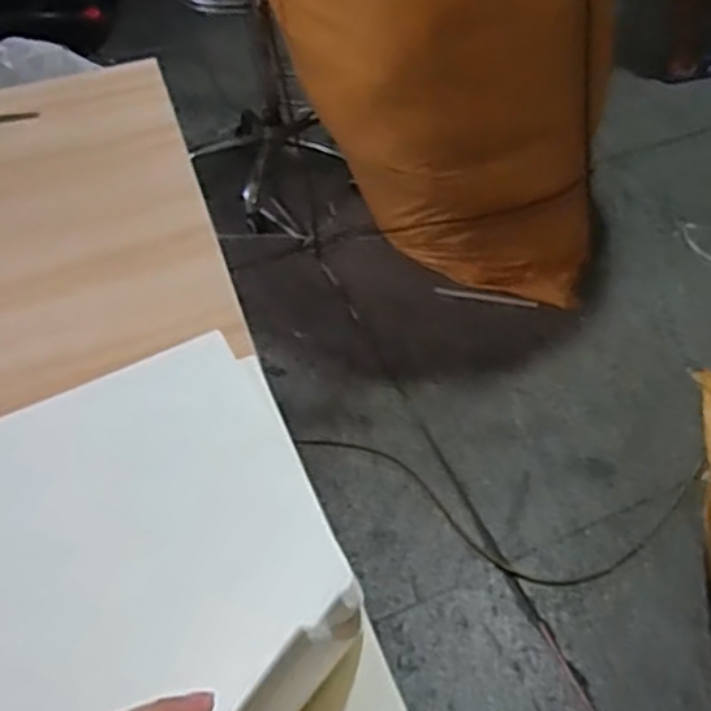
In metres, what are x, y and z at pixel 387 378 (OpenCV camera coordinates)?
(0.075, 0.049, 1.814)

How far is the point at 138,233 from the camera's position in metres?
0.869

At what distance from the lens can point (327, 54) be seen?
1.703 metres

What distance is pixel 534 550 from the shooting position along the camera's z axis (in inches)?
56.10

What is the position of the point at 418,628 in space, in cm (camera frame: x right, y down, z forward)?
(10.9, 45.2, 136.9)

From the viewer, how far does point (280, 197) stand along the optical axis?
2216 mm

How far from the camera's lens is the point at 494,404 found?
1694mm

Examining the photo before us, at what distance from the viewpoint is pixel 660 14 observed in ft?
8.359

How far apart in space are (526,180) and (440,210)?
0.213m

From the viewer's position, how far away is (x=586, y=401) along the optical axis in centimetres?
165.7

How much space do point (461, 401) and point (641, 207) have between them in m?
0.817

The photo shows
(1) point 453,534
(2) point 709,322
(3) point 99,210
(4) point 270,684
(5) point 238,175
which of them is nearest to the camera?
(4) point 270,684

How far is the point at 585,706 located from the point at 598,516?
340 millimetres

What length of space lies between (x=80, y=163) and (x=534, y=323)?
3.876 ft

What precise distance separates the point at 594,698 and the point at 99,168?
1048 millimetres

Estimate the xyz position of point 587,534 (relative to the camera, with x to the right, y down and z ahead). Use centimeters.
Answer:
(42.1, 32.0, 143.6)

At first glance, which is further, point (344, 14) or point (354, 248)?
point (354, 248)

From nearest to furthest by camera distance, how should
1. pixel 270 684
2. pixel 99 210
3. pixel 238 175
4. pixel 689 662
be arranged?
pixel 270 684 < pixel 99 210 < pixel 689 662 < pixel 238 175

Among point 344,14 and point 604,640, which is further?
point 344,14

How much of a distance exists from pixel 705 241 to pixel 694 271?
14.9 centimetres

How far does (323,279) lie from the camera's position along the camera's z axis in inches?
81.12

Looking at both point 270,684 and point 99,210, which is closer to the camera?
point 270,684

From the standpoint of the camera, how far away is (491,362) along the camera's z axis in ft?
6.243
